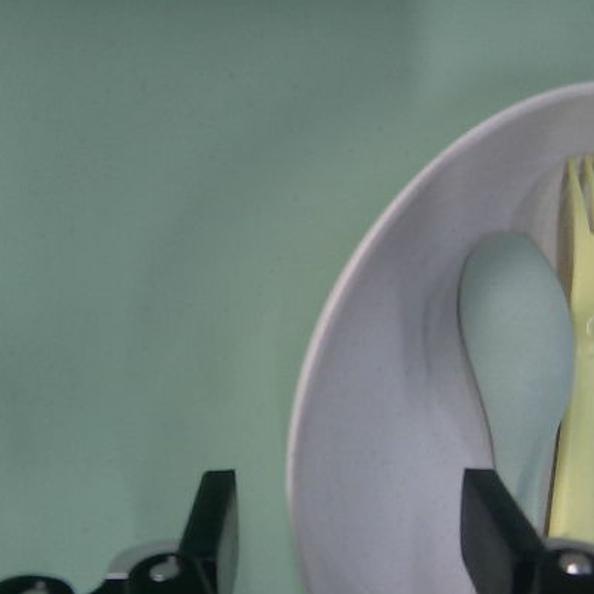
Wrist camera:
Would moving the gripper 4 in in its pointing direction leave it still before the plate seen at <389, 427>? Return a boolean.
False
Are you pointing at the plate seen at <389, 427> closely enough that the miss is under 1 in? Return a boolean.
True
